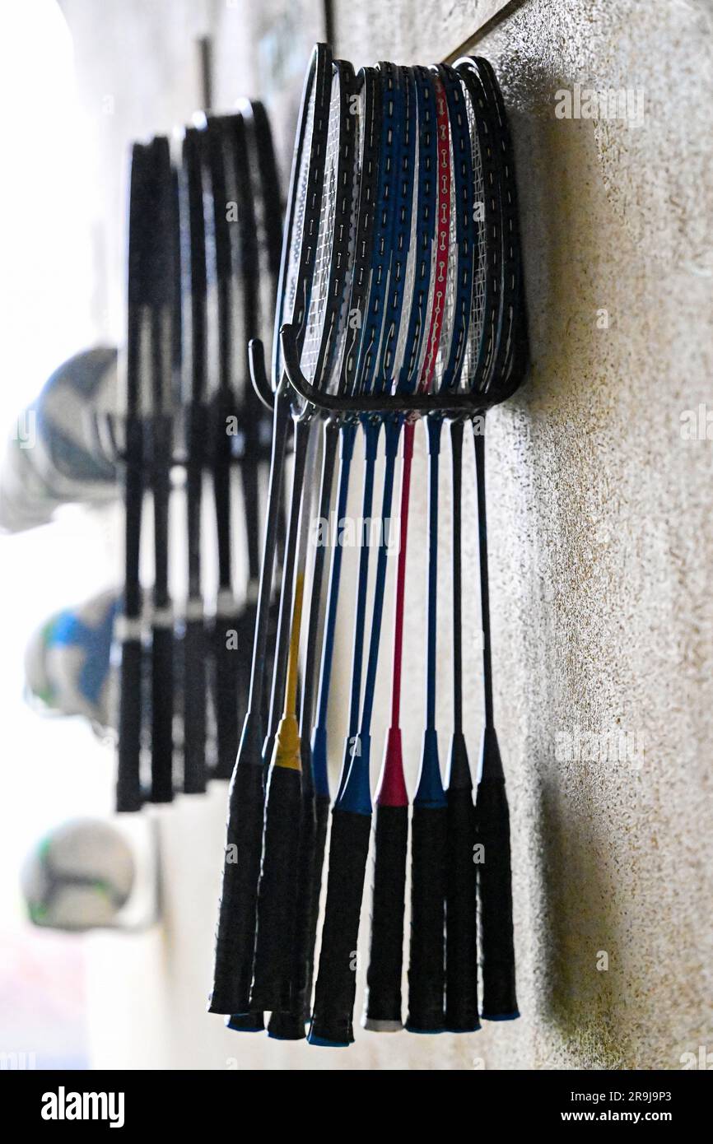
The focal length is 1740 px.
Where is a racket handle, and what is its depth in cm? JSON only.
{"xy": [461, 903], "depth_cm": 128.7}
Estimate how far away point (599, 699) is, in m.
1.265
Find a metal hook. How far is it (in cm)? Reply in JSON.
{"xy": [371, 398], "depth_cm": 130.7}
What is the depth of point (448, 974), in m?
1.278
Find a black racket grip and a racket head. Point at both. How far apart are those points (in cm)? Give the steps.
Black racket grip: at (496, 885), depth ≈ 128.7 cm
Racket head: at (304, 202), depth ≈ 133.3 cm
Difference in the image plane ≈ 53.7 cm
Depth difference = 133.3 − 128.7 = 4.6 cm
Distance = √(difference in the image plane² + depth difference²) = √(53.7² + 4.6²) = 53.9 cm
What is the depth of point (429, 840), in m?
1.286
